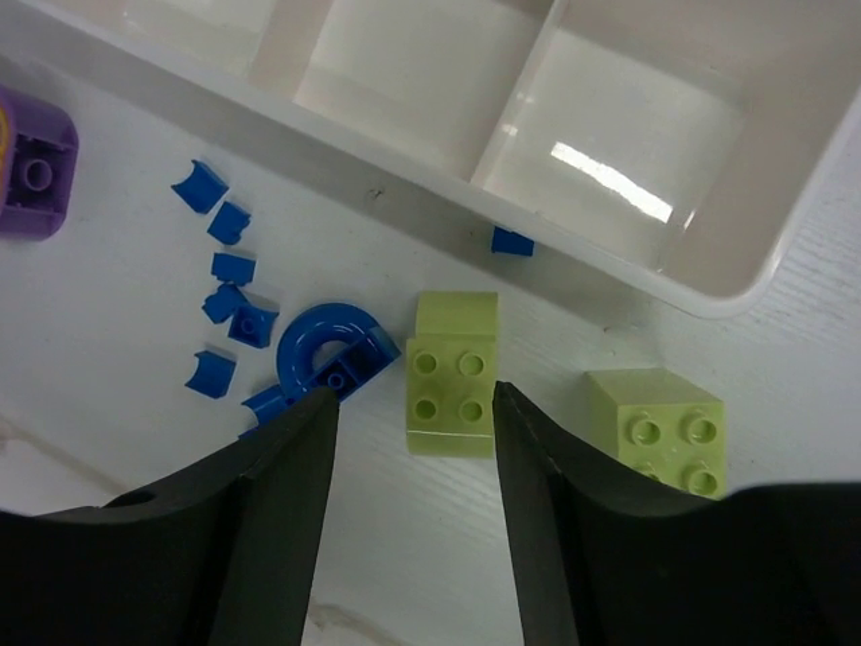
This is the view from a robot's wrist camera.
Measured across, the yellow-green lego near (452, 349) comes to 30 millimeters.
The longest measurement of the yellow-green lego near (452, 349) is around 65 millimeters.
